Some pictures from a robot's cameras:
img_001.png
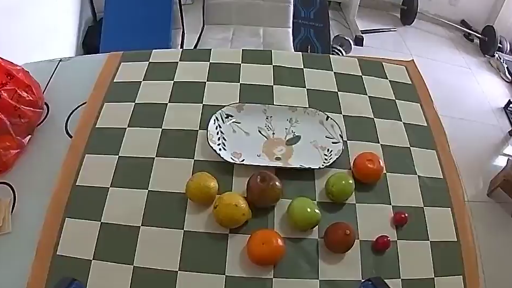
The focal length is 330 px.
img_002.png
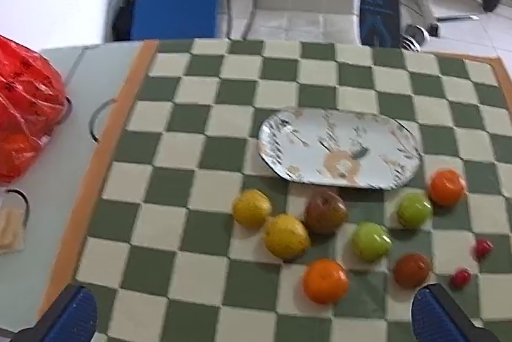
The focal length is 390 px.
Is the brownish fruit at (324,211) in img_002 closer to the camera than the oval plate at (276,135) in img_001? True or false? True.
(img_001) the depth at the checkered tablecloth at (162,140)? 66.7cm.
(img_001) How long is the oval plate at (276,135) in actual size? 27.9cm.
